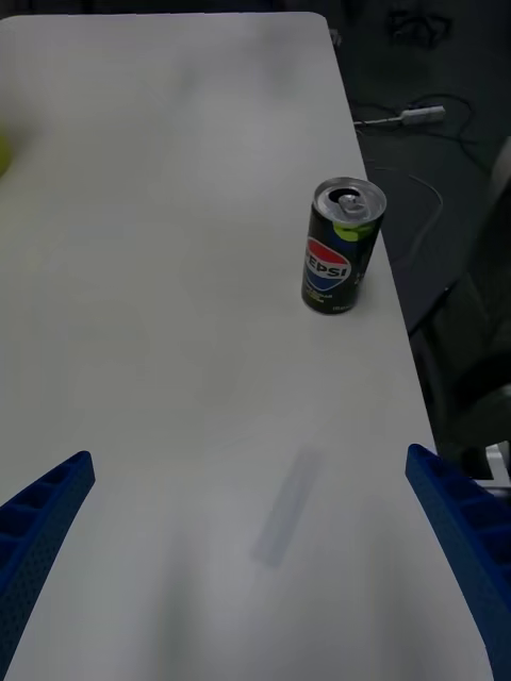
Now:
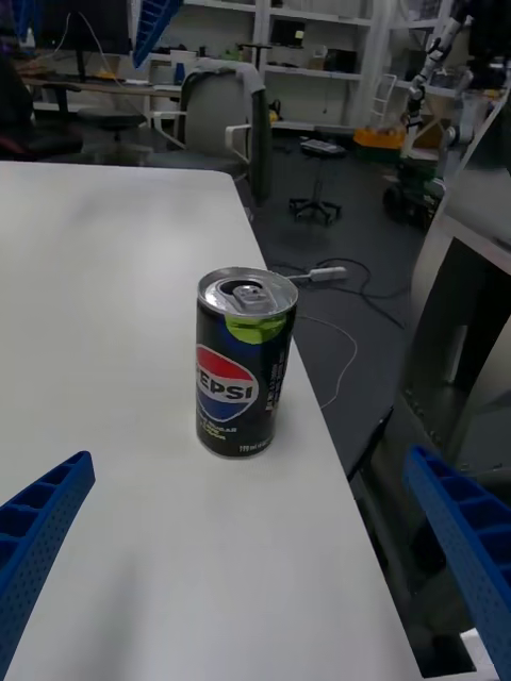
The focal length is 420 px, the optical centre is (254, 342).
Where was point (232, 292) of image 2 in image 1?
[338, 200]
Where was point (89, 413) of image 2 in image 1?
[225, 279]
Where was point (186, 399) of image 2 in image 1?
[292, 270]
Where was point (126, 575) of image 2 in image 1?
[262, 380]
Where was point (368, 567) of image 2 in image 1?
[413, 389]
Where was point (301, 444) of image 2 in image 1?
[377, 308]
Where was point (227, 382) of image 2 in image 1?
[329, 265]
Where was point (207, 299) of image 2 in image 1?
[320, 207]
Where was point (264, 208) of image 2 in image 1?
[356, 26]
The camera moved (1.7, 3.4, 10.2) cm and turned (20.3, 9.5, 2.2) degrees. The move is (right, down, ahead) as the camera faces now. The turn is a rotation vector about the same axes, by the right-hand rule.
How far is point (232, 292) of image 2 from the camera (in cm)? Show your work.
In image 1: (338, 200)
Lens distortion: small
With the camera's turn undone = (338, 200) rotated by (-20.3, -9.5, -2.2) degrees = (262, 354)
Parallax in y = 354 − 292 = 62 px
Pixels from centre = 354 − 342 = 12 px
Depth = (focal length × move down − pixels from centre × move ahead) ÷ parallax = (420 × 3.4 − 12 × 10.2) ÷ 62 = (1428 − 122.4) ÷ 62 = 1305.6 ÷ 62 = 21.1 cm
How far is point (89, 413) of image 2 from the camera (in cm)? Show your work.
In image 1: (225, 279)
Lens distortion: small
With the camera's turn undone = (225, 279) rotated by (-20.3, -9.5, -2.2) degrees = (153, 433)
Parallax in x = 153 − 89 = 64 px
Pixels from centre = 153 − 254 = -101 px
Depth = (focal length × move right − pixels from centre × move ahead) ÷ parallax = (420 × 1.7 − (-101) × 10.2) ÷ 64 = (714 − (-1030.2)) ÷ 64 = 1744.2 ÷ 64 = 27.3 cm
